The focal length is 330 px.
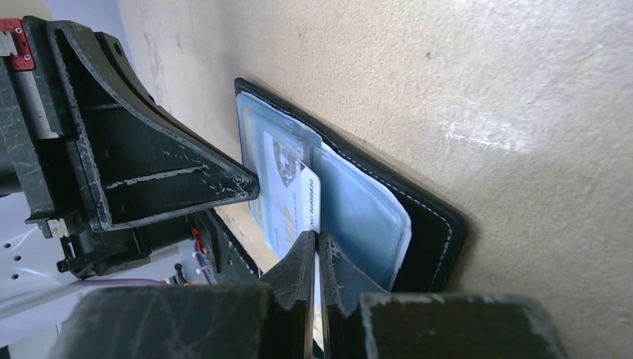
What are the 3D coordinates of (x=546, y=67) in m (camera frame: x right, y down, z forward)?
(0.049, -0.026, 0.071)

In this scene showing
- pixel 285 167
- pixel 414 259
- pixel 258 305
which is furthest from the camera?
pixel 285 167

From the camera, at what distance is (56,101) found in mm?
143

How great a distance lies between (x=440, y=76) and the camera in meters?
0.092

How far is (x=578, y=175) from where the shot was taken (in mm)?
71

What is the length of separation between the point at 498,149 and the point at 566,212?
22mm

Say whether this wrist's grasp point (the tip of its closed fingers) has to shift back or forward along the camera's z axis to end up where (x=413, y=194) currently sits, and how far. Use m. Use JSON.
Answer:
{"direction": "back", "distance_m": 0.041}

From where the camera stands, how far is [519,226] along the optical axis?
86 mm

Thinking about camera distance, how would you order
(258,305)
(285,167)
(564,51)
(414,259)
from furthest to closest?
(285,167), (414,259), (564,51), (258,305)

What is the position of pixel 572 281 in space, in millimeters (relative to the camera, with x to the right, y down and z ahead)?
(62, 24, 79)

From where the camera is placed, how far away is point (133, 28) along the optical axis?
0.461 m

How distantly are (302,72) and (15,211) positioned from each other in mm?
702

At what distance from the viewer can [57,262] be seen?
0.344 metres

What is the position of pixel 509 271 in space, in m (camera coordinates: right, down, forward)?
(0.054, 0.025, 0.092)

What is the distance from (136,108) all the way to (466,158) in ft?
0.499

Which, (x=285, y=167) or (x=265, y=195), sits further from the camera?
(x=265, y=195)

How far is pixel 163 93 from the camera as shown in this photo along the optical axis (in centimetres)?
42.5

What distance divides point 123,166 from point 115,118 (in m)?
0.025

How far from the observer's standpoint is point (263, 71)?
0.588ft

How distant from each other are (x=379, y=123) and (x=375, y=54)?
23mm

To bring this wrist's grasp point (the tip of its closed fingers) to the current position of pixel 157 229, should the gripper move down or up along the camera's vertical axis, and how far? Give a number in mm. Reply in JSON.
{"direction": "down", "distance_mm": 32}

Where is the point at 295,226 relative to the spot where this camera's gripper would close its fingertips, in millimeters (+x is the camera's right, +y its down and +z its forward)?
(-13, -3, 26)

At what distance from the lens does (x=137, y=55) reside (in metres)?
0.505

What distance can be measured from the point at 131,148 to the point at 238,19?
0.306 feet

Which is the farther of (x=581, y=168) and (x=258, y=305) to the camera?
(x=581, y=168)

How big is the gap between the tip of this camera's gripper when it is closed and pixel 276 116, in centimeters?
6.7

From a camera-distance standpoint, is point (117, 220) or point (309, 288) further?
point (117, 220)
